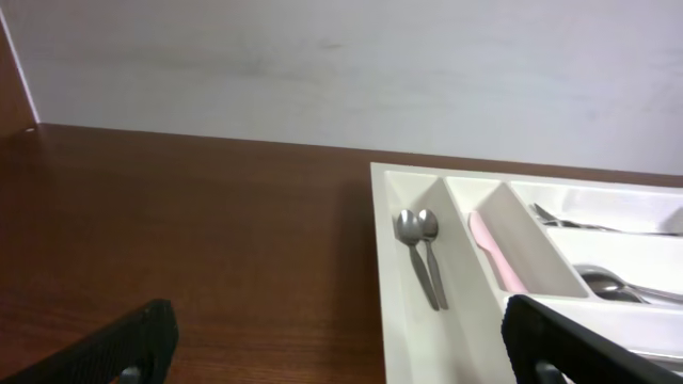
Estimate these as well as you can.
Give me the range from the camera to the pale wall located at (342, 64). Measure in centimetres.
I'd estimate 55.8 cm.
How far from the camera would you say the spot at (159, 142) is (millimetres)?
Roughly 590 mm.
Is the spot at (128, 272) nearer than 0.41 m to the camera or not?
Yes.
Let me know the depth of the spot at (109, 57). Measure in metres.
It's about 0.564 m away.
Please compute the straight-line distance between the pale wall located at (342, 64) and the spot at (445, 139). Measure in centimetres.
Roughly 22.2 cm.
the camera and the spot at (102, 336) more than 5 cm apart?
Yes.
